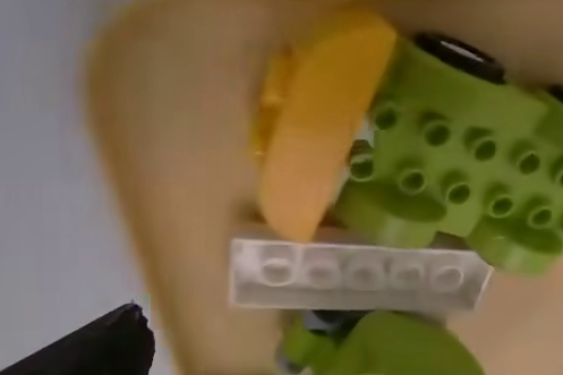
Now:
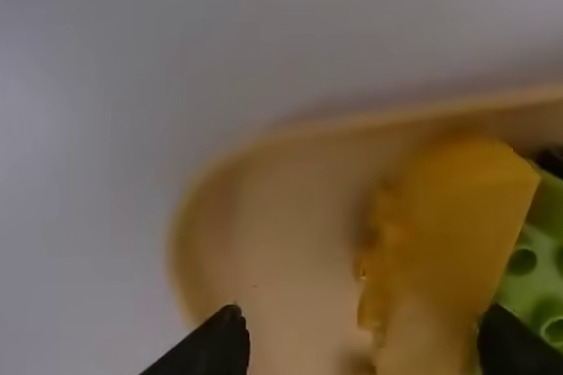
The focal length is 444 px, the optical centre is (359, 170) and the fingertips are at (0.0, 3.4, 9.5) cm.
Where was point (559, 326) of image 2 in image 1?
[412, 178]
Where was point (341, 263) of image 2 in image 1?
[241, 120]
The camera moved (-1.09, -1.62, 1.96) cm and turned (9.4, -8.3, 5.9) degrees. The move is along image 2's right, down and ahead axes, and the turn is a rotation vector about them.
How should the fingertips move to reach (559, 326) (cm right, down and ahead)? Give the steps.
Same point in image 1: (412, 178)
Lens distortion: small
Without the rotation = (412, 178) rotated by (-9.4, 8.3, -5.9) degrees = (485, 244)
Shift in y = 244 - 326 = -82 px
Pixels from centre = 244 - 170 = 74 px
Depth = (focal length · move down - pixels from centre · move ahead) / shift = (444 · (-1.62) - 74 · 1.96) / (-82) = (-719.28 - 145.04) / (-82) = -864.32 / (-82) = 10.5 cm
Right of the camera = (x - centre x) · depth / focal length = (559 - 359) · 10.5 / 444 = 4.7 cm
Down from the camera = (y - centre y) · depth / focal length = (326 - 170) · 10.5 / 444 = 3.7 cm
From the fingertips = (right, down, depth) - fingertips = (4.7, 3.7, 10.5) - (0.0, 3.4, 9.5) = (4.7, 0.3, 1.0) cm
Would the fingertips close on that exact spot? maybe
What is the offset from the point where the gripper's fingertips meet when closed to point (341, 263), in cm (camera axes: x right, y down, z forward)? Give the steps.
Same point in image 1: (241, 120)
Lens distortion: small
Without the rotation = (241, 120) rotated by (-9.4, 8.3, -5.9) degrees = (307, 202)
Shift in y = 202 - 263 = -61 px
Pixels from centre = 202 - 170 = 32 px
Depth = (focal length · move down - pixels from centre · move ahead) / shift = (444 · (-1.62) - 32 · 1.96) / (-61) = (-719.28 - 62.72) / (-61) = -782 / (-61) = 12.8 cm
Right of the camera = (x - centre x) · depth / focal length = (341 - 359) · 12.8 / 444 = -0.5 cm
Down from the camera = (y - centre y) · depth / focal length = (263 - 170) · 12.8 / 444 = 2.7 cm
From the fingertips = (right, down, depth) - fingertips = (-0.5, 2.7, 12.8) - (0.0, 3.4, 9.5) = (-0.5, -0.7, 3.3) cm
Would the fingertips close on that exact spot? no
